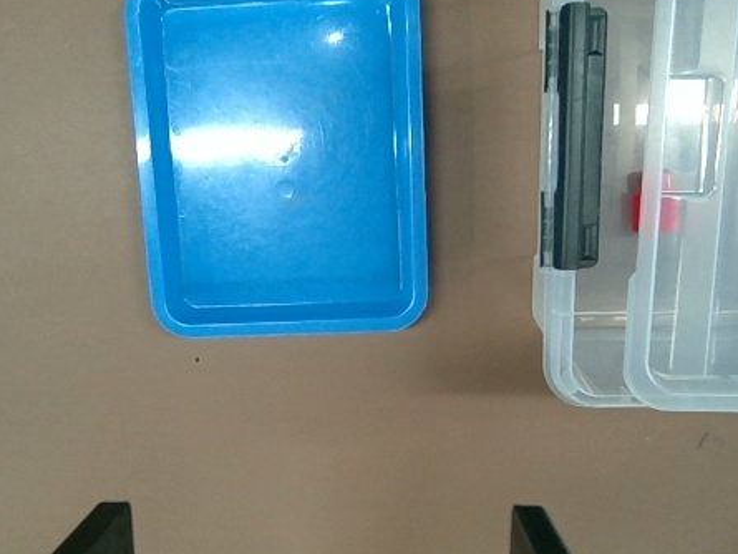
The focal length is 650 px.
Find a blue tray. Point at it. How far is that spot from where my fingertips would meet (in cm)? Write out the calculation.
Where the fingertips would meet: at (321, 543), depth ≈ 16.4 cm
Blue tray: at (277, 73), depth ≈ 60.0 cm
Ahead = object depth - fingertip depth = 60.0 - 16.4 = 43.6 cm
Right of the fingertips ≈ -6.8 cm
Down from the fingertips ≈ -27.5 cm
Total distance = sqrt(ahead^2 + right^2 + down^2) = sqrt(43.6^2 + (-6.8)^2 + (-27.5)^2) = 52.0 cm
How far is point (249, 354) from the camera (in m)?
0.648
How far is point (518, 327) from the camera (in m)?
0.636
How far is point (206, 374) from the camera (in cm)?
65.3
